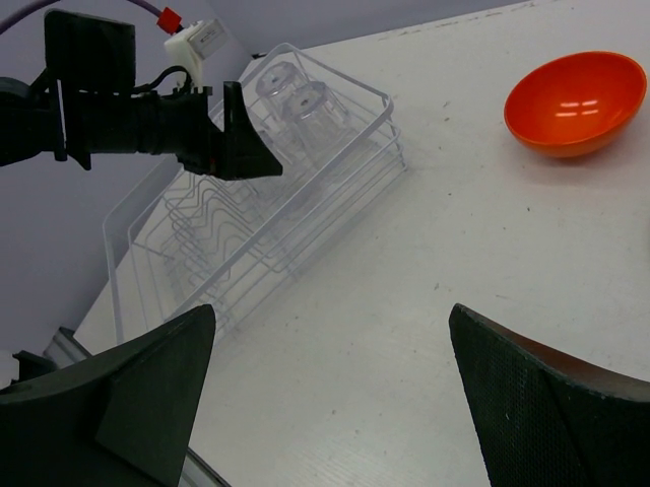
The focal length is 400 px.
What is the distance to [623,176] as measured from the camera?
13.98 inches

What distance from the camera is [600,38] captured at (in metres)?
0.44

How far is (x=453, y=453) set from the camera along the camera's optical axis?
0.32m

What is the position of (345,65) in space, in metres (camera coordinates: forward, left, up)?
(0.694, -0.022, 0.322)

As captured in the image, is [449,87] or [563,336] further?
[449,87]

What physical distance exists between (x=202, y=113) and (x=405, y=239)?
251mm

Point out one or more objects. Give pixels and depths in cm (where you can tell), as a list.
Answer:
- bowl (576, 101): 38.5 cm
- rack (254, 223)

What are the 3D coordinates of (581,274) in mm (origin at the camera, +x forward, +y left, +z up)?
(333, -209, -21)

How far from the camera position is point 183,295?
61.1 cm

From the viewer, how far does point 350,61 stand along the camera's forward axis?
69.2 cm

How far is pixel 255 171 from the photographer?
0.44 m

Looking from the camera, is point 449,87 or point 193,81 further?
point 449,87

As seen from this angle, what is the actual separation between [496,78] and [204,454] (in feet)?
1.85

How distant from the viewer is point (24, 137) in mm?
320

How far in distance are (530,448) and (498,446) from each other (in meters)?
0.02

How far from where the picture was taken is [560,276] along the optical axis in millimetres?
341

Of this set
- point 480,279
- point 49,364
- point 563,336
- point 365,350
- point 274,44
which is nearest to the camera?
point 563,336

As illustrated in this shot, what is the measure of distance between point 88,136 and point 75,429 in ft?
1.15
